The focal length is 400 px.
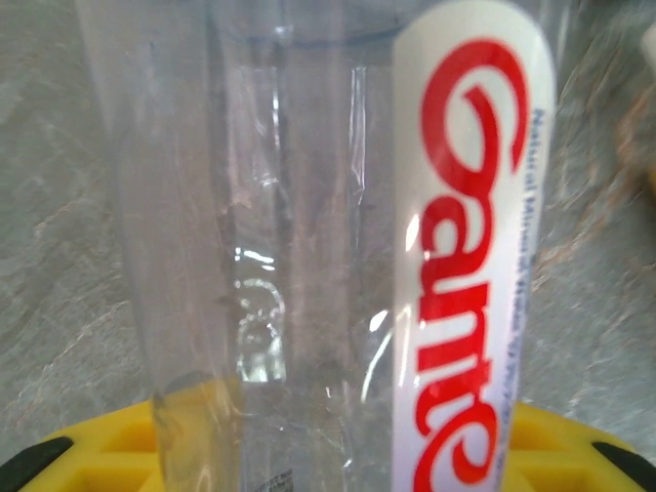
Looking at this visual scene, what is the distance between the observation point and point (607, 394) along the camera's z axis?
0.164 metres

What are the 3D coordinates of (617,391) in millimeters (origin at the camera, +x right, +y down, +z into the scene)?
(120, 59, 163)

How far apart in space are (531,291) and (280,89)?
5.09 inches

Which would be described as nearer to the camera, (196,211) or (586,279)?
(196,211)

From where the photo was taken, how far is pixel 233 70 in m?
0.139

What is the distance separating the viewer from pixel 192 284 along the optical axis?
13.8 cm

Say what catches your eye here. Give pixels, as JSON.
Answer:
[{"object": "white label strip", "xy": [470, 255]}]

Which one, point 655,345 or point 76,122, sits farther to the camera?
point 76,122

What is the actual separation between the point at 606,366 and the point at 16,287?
10.68 inches

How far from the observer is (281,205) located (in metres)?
0.138

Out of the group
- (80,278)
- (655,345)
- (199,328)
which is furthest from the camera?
(80,278)

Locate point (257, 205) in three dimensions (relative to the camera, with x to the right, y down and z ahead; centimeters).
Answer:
(-2.2, -1.4, 13.8)

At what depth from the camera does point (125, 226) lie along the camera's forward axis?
0.631 ft

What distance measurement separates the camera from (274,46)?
5.43 inches

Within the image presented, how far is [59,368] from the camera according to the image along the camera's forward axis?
0.631ft

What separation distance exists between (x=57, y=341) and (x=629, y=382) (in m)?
0.255

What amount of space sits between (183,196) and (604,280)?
0.170 metres

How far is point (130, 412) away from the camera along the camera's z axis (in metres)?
0.072
